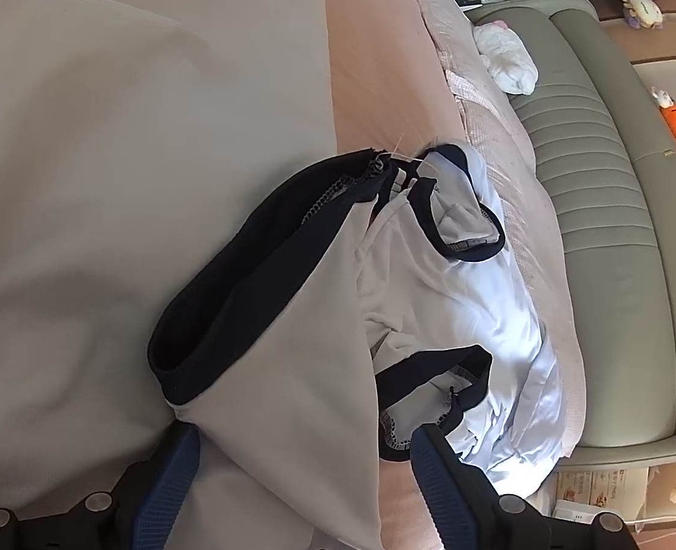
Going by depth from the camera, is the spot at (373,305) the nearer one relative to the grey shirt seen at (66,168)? no
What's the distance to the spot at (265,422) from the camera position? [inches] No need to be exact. I'd say 4 in.
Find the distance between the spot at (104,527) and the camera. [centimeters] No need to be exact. About 5 cm from the camera.
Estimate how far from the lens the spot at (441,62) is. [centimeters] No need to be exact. Close to 66 cm.
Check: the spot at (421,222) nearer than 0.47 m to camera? yes
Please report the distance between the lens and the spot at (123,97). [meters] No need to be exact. Around 0.08 m.
